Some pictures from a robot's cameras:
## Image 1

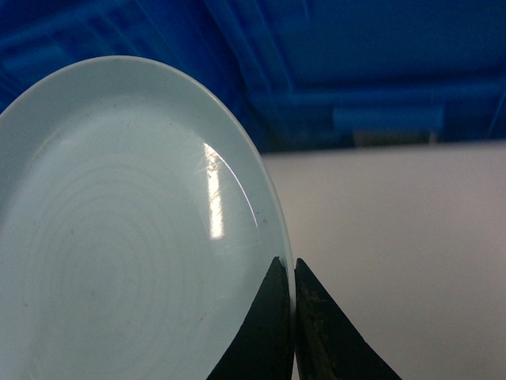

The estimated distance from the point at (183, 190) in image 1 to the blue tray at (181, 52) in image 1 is 23.7 cm.
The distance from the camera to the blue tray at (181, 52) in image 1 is 30.7 cm.
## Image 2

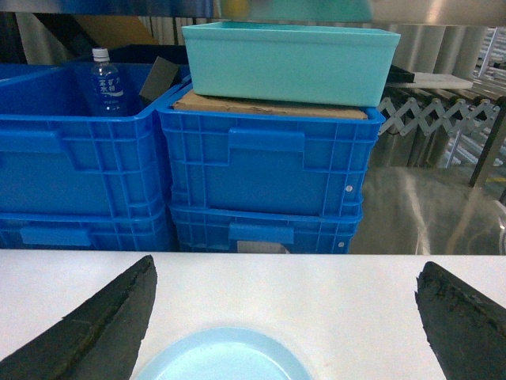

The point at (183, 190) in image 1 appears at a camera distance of 12.1 cm.
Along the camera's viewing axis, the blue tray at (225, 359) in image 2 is 34.4 cm out.
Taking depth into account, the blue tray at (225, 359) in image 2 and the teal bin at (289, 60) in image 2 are 40.8 cm apart.
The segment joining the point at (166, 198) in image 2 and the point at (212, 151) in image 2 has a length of 12.3 cm.
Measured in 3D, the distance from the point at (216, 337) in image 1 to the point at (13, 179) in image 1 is 12.9 cm.
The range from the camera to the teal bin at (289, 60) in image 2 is 46.6 cm.
